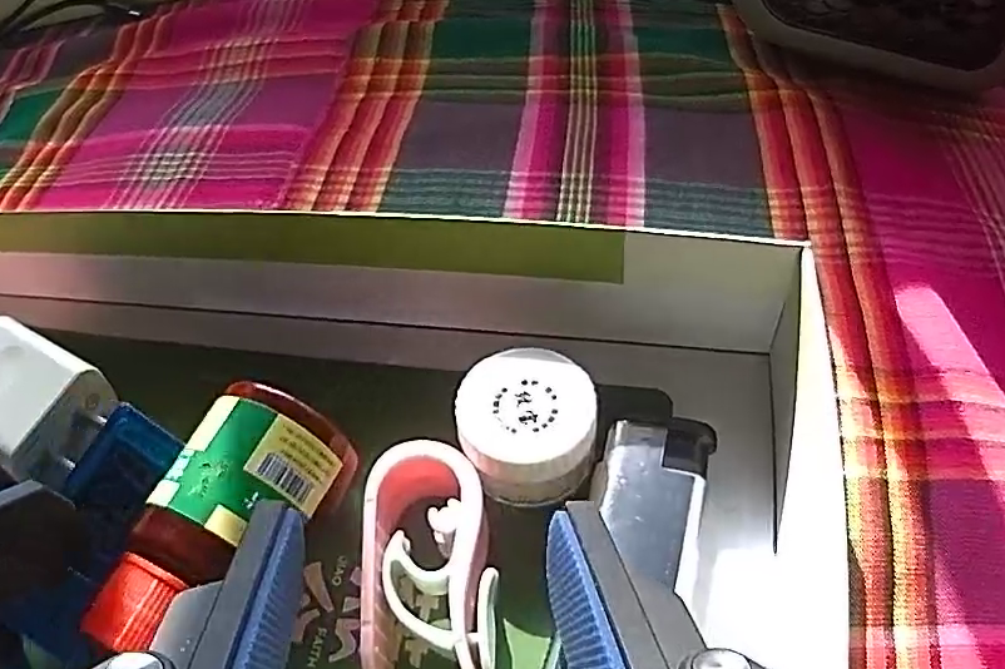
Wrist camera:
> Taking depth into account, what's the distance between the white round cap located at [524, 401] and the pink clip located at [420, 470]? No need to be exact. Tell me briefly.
I get 2cm.
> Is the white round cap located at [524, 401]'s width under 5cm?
yes
